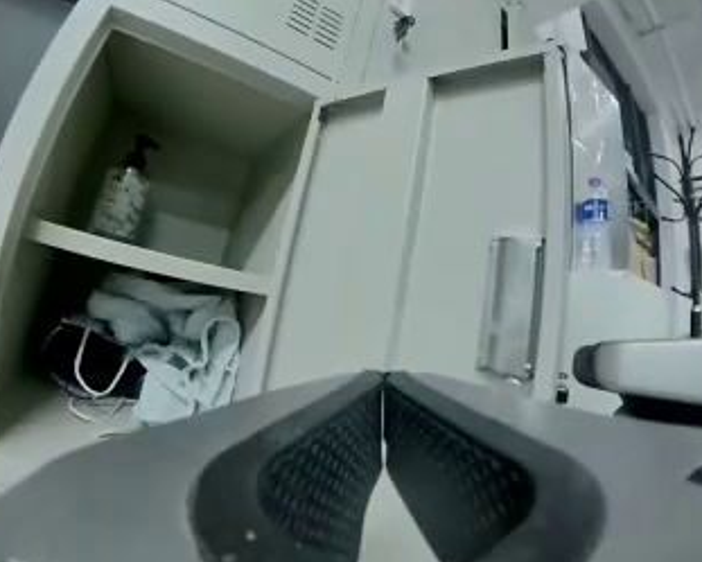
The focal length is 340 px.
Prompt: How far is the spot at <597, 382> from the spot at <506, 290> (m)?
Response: 0.077 m

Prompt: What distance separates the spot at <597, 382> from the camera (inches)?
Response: 6.1 in

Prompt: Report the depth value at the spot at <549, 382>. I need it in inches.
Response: 7.1 in

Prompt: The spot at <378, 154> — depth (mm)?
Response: 287 mm

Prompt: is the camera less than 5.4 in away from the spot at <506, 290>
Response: no

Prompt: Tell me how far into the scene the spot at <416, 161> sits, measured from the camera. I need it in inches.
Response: 10.1 in

